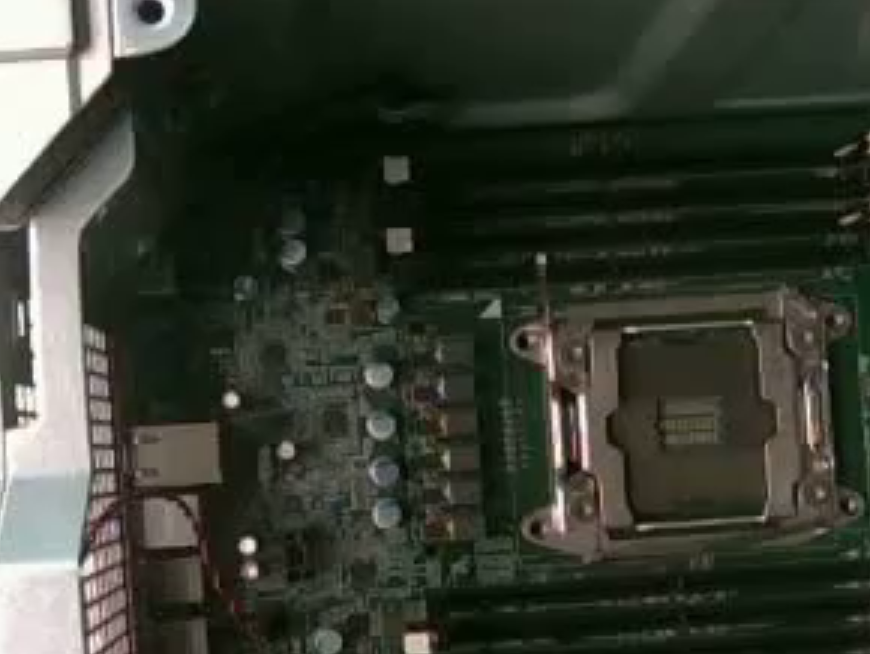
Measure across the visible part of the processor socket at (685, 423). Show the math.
Real size ≈ 8.4 cm
Opposite edges: (549, 434), (830, 413)
Apparent size = √((830 - 549)² + (434 - 413)²) = 282 px
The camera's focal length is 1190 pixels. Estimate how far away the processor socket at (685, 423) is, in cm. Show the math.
Distance = focal length · real size / apparent size = 1190 · 8.4 / 282 = 35.4 cm
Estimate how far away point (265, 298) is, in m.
0.355
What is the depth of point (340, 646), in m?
0.347
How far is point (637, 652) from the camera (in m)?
0.352
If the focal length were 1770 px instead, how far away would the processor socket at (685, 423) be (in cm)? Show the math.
Distance = focal length · real size / apparent size = 1770 · 8.4 / 282 = 52.7 cm
